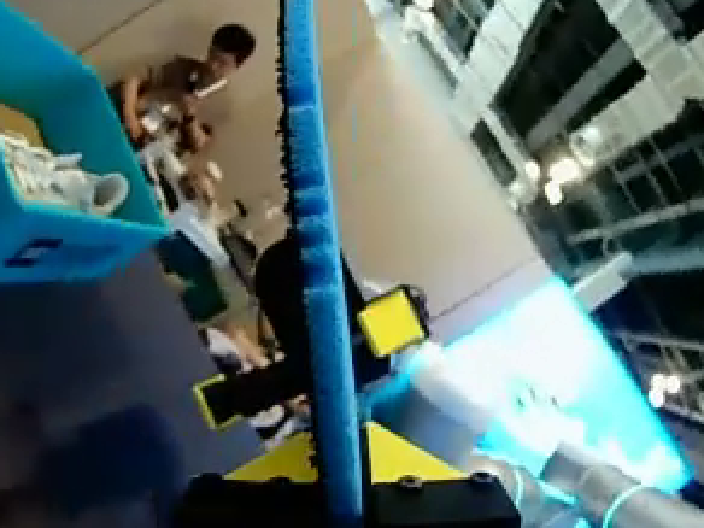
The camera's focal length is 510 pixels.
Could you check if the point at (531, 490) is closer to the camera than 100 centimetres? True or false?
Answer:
True
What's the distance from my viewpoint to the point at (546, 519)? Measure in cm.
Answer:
Around 64.2 centimetres
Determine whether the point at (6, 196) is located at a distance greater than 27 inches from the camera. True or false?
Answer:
False
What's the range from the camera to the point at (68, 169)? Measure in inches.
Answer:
Around 21.2 inches
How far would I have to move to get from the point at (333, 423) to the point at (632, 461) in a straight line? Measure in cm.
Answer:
Around 205.0 centimetres
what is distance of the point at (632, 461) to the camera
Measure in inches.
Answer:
Around 65.0 inches
